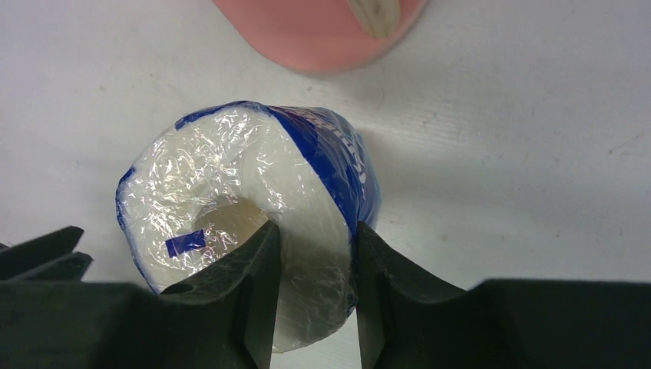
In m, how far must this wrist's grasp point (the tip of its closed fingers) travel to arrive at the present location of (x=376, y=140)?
0.154

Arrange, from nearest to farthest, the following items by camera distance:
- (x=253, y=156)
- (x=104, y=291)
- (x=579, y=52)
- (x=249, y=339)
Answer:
(x=104, y=291), (x=249, y=339), (x=253, y=156), (x=579, y=52)

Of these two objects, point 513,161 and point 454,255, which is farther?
point 454,255

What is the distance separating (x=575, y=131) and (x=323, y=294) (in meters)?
0.229

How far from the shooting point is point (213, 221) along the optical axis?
0.136m

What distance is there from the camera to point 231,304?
6.4 centimetres

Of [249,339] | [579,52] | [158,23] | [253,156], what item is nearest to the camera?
[249,339]

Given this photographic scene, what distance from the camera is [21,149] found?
429 mm

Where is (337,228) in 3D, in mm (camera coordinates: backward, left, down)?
(-124, -5, 16)

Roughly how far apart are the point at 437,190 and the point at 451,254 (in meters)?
0.054

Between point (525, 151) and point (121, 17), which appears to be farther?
point (121, 17)

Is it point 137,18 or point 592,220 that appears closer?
point 592,220

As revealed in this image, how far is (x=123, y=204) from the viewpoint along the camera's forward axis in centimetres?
14.2

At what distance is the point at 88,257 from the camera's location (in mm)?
243

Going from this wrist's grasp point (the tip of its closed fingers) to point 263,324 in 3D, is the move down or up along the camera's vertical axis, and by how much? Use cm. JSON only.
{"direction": "down", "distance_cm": 2.3}

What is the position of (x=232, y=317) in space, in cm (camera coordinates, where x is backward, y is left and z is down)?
(-6.4, 1.8, 2.6)

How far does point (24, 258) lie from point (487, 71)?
420mm

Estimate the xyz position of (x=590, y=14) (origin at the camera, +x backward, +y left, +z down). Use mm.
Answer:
(-229, -186, -117)

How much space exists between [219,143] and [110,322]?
4.00 inches

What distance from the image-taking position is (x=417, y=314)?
0.051 meters

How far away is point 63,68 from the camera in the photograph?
0.391 meters

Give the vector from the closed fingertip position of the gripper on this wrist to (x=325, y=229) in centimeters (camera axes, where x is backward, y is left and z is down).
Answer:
(2.5, -0.4, -0.1)

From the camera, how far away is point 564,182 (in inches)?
9.62

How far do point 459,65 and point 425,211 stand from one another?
119 millimetres

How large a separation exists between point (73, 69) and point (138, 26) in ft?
0.356

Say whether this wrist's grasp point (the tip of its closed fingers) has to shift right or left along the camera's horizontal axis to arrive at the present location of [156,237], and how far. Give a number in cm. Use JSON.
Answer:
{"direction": "left", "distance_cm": 6.7}

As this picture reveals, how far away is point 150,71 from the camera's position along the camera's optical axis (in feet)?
1.153
